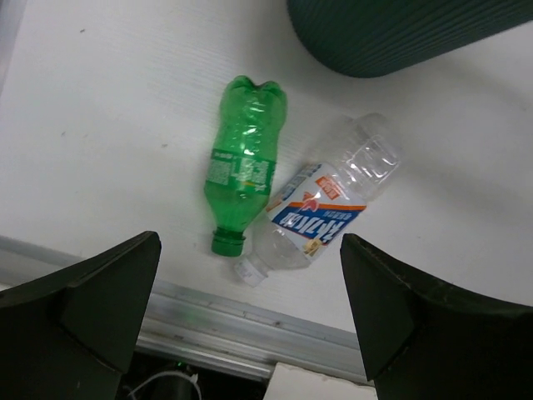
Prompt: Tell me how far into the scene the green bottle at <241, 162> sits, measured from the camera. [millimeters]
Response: 277 mm.

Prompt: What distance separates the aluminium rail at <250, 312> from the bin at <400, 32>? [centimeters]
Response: 29.3 cm.

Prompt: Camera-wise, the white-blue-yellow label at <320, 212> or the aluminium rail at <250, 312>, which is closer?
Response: The white-blue-yellow label.

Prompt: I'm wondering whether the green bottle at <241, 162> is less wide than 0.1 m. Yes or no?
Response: Yes.

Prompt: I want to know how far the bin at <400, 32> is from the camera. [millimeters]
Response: 207 mm.

